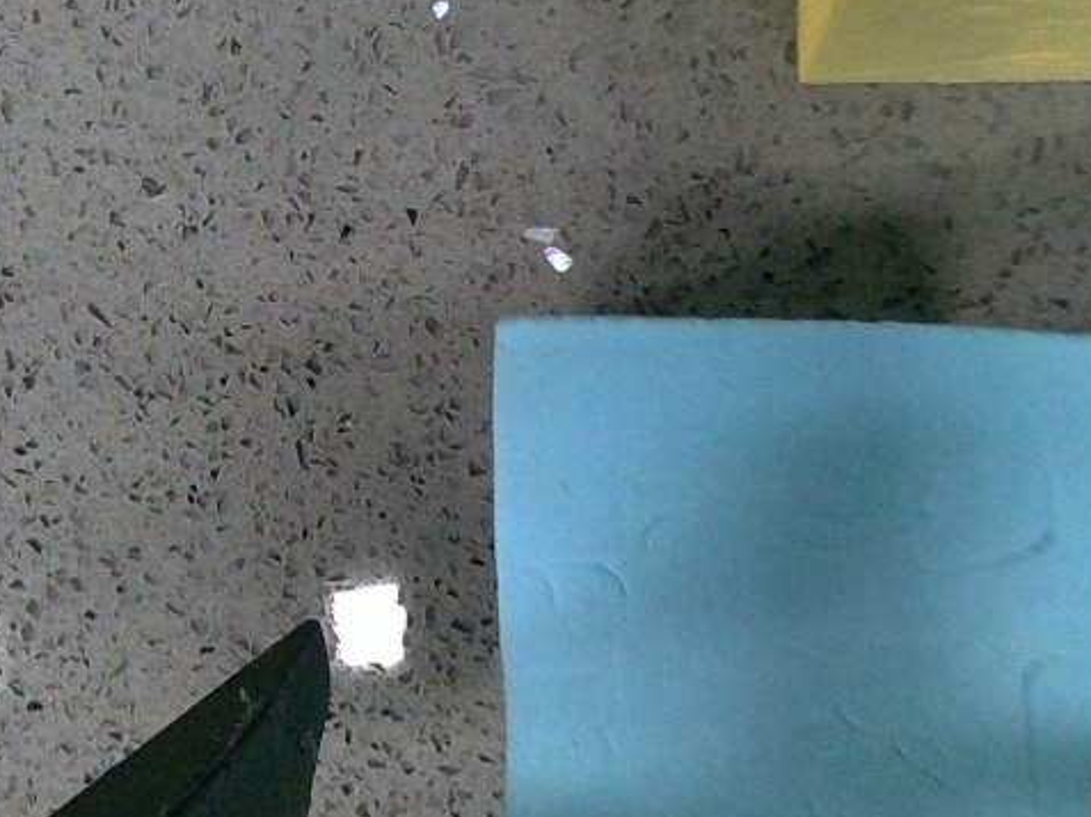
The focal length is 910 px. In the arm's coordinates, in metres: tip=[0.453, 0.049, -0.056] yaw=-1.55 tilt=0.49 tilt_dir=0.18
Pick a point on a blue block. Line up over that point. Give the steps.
Blue block: at (826, 637)
Going straight down, the gripper lands at: (680, 645)
Offset right in the picture: about 0.012 m
Offset up in the picture: about 0.008 m
Picture right, in the arm's axes = (cos(yaw), sin(yaw)) = (cos(-1.55), sin(-1.55)) = (0.021, -1.000)
Picture up, in the arm's axes = (-sin(yaw), cos(yaw)) = (1.000, 0.021)
Move = offset right * picture right + offset up * picture up = 0.012 * (0.021, -1.000) + 0.008 * (1.000, 0.021) = (0.008, -0.012) m
New position = tip + move = (0.453, 0.049) + (0.008, -0.012) = (0.461, 0.037) m
Length of the move = sqrt(0.008^2 + (-0.012)^2) = 0.014 m
Lined up before moving (within 0.02 m)? 0.014 < 0.02, so yes
